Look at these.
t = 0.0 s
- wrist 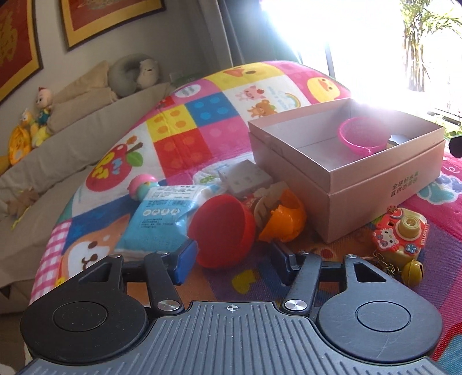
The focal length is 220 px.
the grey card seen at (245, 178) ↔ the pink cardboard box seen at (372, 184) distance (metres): 0.15
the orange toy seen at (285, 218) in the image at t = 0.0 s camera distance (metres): 0.16
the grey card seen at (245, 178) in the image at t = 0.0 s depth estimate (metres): 0.27
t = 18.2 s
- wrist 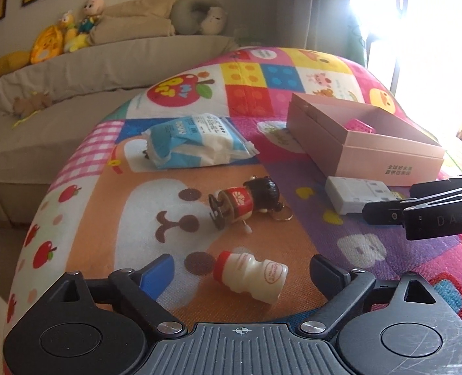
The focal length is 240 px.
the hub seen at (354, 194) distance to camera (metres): 0.22
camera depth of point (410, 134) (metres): 0.33
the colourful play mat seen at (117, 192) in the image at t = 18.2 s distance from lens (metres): 0.24
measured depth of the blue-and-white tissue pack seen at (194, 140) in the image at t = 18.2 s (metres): 0.27
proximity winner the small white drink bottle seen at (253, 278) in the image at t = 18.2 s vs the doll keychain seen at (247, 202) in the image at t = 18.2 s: small white drink bottle
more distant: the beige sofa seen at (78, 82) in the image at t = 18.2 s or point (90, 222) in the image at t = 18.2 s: beige sofa seen at (78, 82) in the image at t = 18.2 s
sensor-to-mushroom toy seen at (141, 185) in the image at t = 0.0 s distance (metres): 0.31
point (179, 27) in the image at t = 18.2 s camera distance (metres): 1.08
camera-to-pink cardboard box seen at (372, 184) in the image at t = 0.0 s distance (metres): 0.15
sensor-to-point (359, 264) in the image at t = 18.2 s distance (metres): 0.17
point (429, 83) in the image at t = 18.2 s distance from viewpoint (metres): 1.73
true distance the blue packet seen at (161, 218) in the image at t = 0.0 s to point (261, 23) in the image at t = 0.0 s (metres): 1.33
